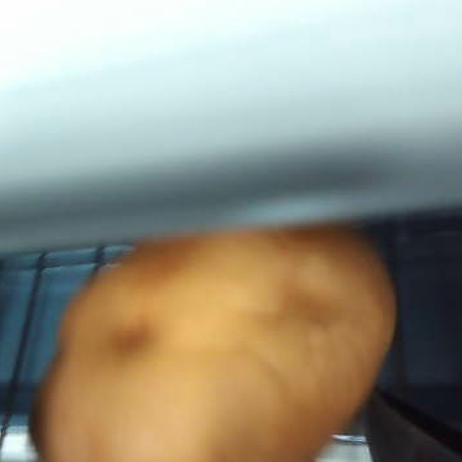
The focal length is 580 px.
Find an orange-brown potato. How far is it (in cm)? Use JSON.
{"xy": [214, 359], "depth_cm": 10.5}
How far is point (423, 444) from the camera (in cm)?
10.9
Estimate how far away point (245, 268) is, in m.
0.111
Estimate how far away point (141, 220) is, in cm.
11.0
